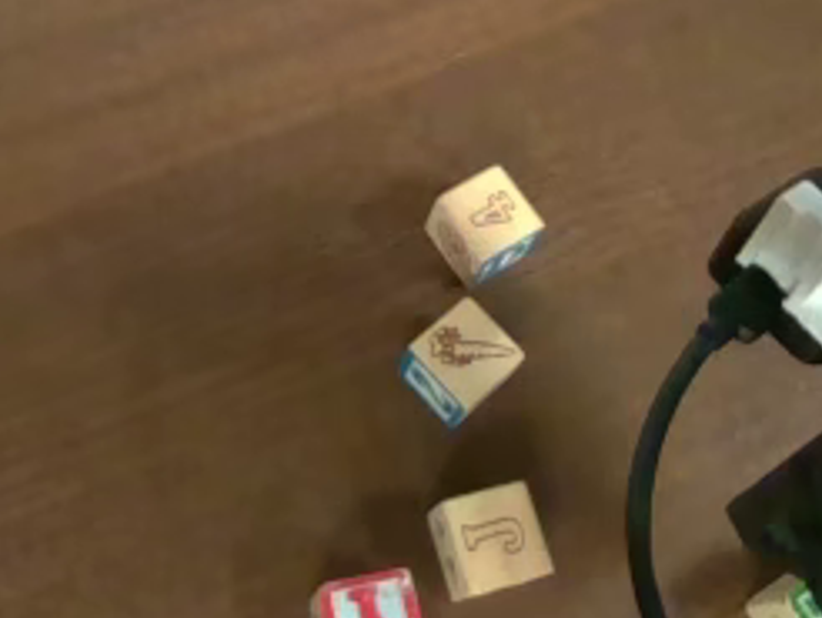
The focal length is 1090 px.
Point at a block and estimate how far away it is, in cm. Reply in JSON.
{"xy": [489, 532], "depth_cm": 35.5}
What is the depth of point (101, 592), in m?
0.366
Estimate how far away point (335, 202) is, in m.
0.441
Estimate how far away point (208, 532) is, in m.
0.378
